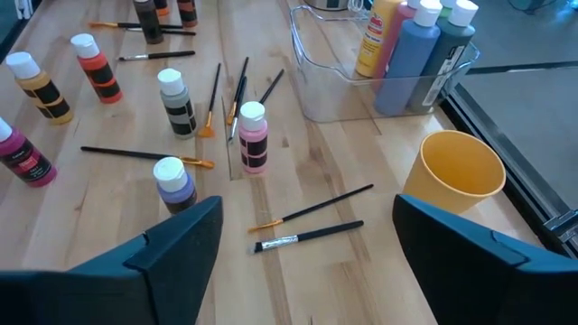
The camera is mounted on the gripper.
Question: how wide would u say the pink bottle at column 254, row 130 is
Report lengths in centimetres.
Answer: 3.1 centimetres.

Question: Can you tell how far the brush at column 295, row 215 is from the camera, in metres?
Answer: 0.352 metres.

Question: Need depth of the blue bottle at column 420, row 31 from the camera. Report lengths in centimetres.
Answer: 36.5 centimetres.

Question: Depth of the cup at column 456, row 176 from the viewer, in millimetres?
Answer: 331 millimetres.

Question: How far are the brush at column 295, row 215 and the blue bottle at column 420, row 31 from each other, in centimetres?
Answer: 27.7 centimetres.

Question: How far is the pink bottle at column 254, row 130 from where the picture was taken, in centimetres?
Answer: 32.7 centimetres.

